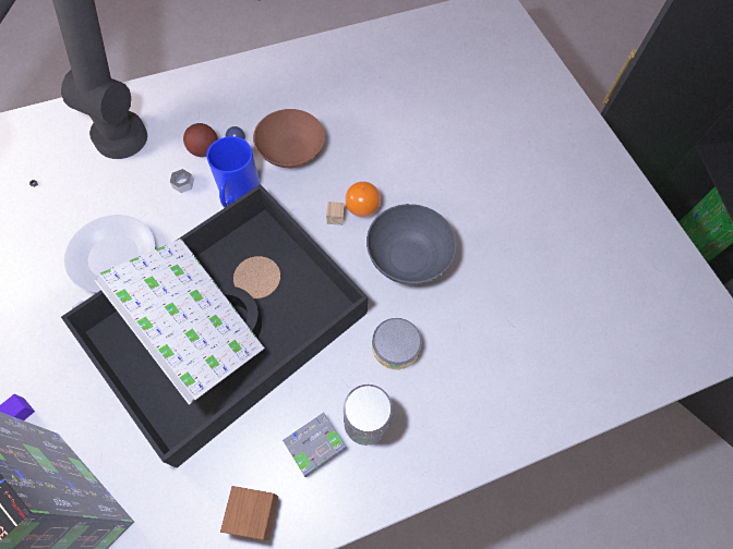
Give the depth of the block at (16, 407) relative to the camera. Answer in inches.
35

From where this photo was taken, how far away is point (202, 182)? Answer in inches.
44

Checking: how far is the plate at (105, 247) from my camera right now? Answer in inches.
41

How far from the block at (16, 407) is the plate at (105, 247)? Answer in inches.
12

